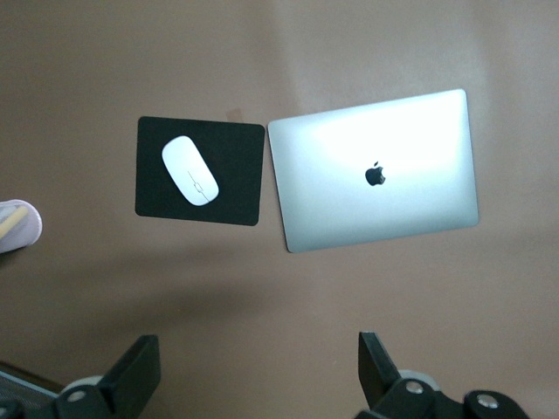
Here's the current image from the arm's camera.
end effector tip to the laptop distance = 41 cm.
